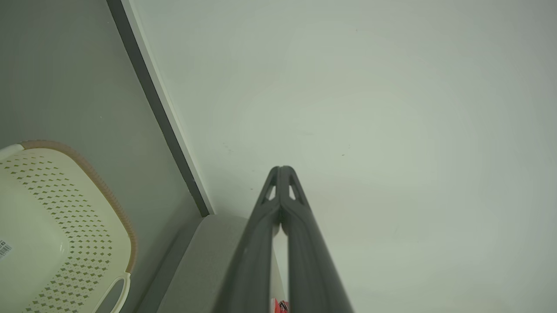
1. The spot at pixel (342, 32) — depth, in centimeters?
48.9 centimeters.
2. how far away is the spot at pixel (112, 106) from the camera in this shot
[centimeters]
53.7 centimeters.
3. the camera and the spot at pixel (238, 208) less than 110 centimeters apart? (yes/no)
Yes.
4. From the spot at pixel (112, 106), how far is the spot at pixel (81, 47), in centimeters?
14.4 centimeters.
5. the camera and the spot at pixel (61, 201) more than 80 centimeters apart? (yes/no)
No.
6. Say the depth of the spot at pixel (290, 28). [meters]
0.490 meters.
